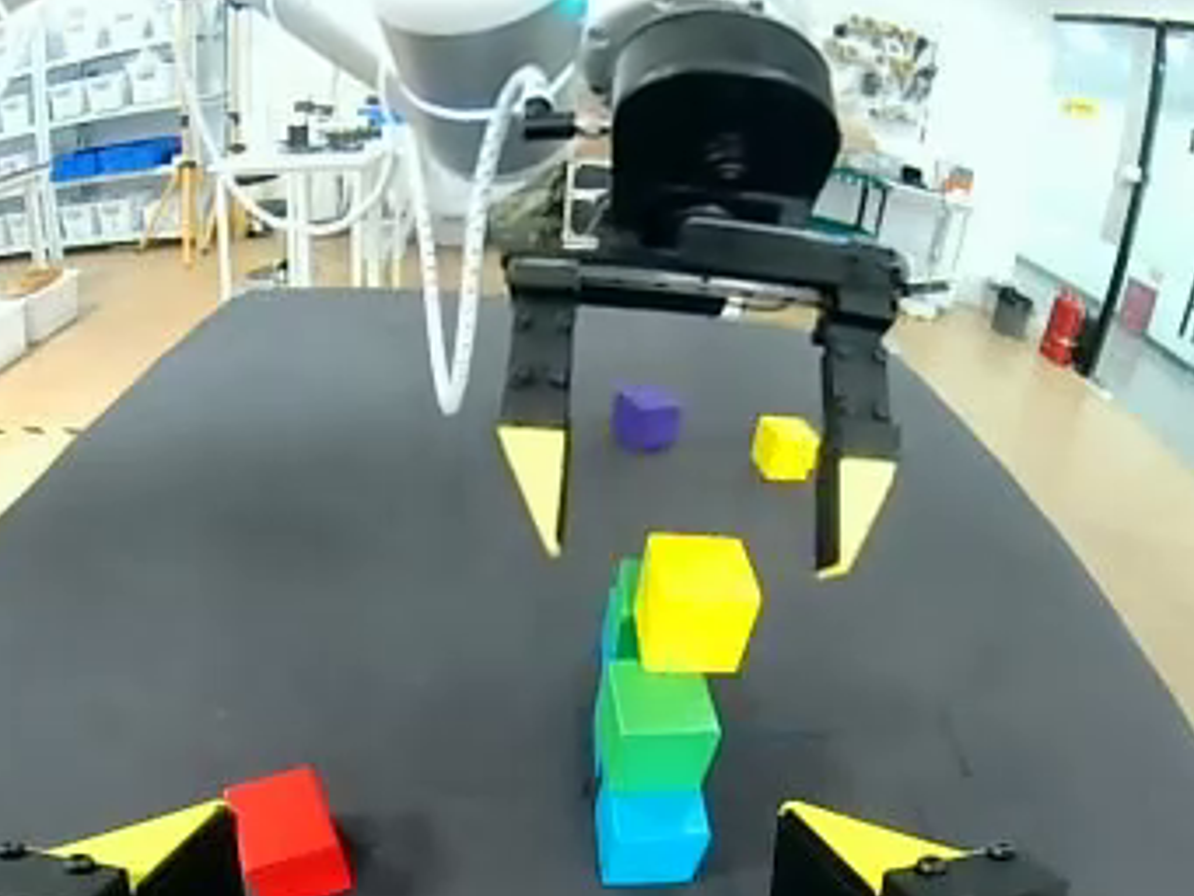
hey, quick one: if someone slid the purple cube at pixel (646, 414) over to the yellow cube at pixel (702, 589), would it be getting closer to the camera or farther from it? closer
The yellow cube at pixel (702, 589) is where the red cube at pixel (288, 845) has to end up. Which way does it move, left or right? right
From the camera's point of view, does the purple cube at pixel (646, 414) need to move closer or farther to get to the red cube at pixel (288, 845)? closer
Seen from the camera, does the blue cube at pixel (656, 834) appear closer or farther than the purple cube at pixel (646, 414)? closer
